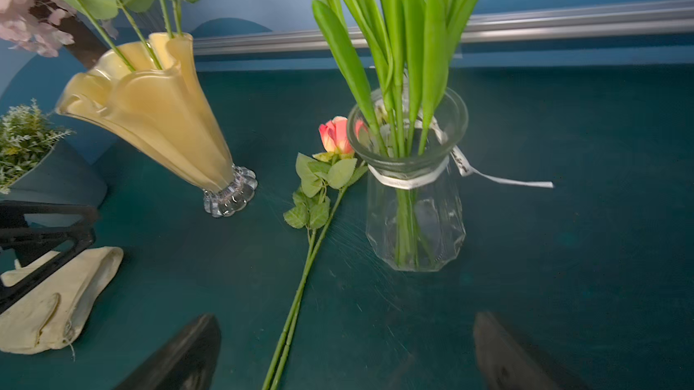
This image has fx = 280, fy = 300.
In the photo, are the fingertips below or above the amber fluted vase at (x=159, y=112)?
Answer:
below
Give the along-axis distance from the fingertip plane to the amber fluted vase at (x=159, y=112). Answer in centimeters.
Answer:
approx. 23.8 centimeters
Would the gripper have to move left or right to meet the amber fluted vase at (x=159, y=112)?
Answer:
left
